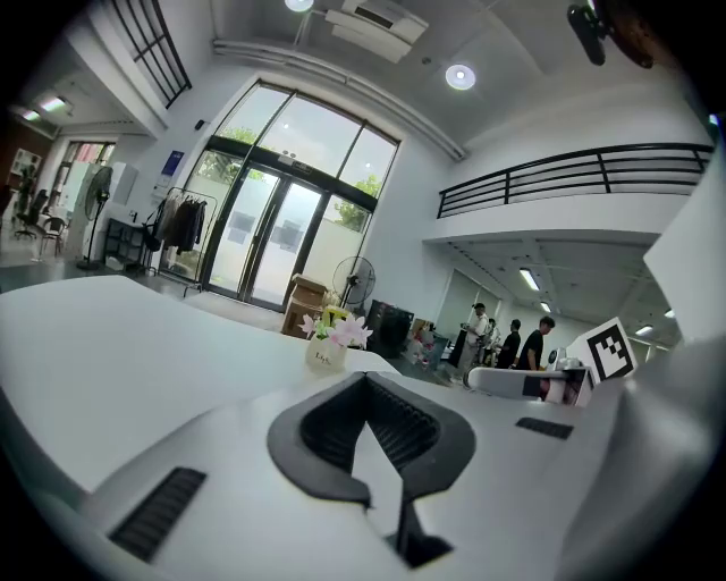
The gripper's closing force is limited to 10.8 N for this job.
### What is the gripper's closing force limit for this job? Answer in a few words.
10.8 N

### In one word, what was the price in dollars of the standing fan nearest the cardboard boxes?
Unknown

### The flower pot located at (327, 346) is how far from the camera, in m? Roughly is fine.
0.4 m

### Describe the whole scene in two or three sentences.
A wide-angle view shows a bright, white-walled hall with a tall glass entrance, a railed upper level and a large white table in front. Flowers stand on the table, with a clothes rack and fans further back. Several people are gathered on the right, beneath the upper level, and a black gripper fills the foreground.

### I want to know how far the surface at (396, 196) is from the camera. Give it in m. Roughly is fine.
3.2 m

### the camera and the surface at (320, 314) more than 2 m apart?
yes

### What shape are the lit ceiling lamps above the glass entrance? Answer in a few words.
Round, like discs

